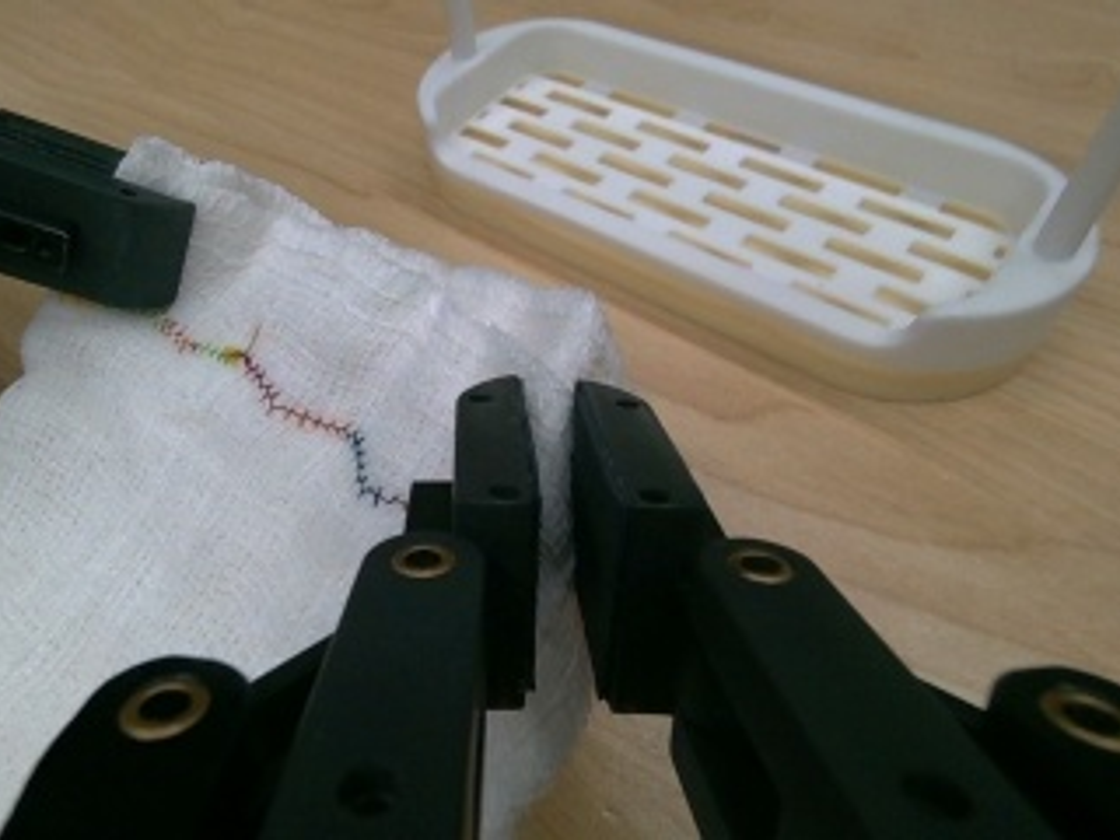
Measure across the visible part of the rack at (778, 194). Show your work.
Actual span ≈ 14.1 cm
Edges: (460, 199), (1107, 199)
Apparent span = 1107 - 460 = 647 px
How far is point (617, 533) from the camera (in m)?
0.08
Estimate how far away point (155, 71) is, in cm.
28.8
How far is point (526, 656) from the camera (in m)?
0.08
